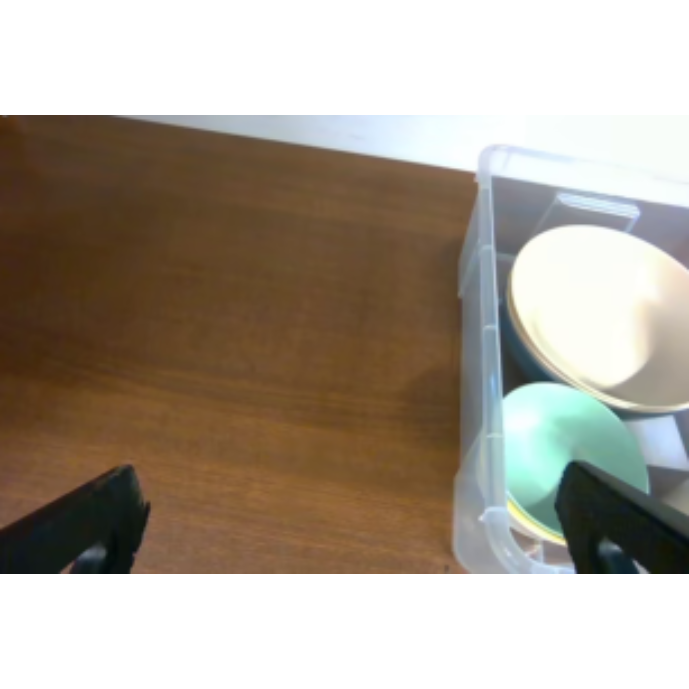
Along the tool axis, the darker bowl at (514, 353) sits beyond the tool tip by 290 millimetres.
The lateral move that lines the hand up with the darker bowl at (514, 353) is 150 millimetres to the right.
